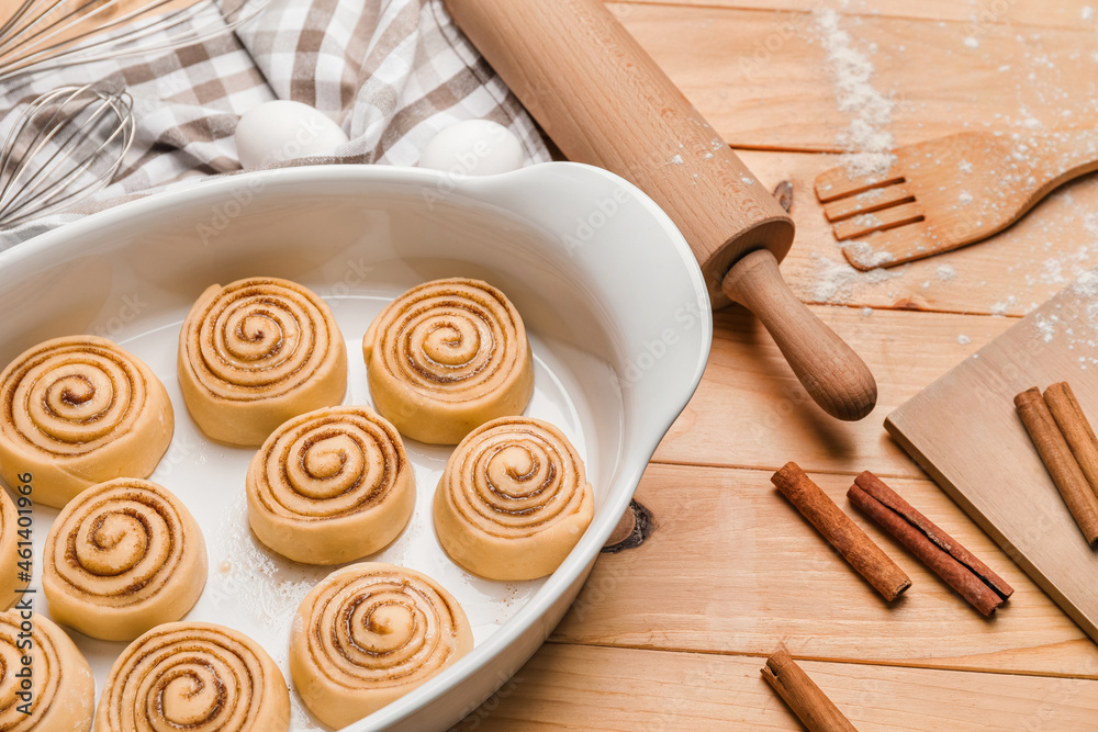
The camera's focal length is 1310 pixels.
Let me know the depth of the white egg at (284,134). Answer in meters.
0.644 meters

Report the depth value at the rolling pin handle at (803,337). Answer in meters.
0.600 meters

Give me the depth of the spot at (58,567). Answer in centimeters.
53.3 centimeters

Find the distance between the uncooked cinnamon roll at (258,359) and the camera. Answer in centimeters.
57.9 centimeters

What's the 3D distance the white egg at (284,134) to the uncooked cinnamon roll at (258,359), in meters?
0.129 meters

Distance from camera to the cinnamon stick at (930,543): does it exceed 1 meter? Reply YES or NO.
NO

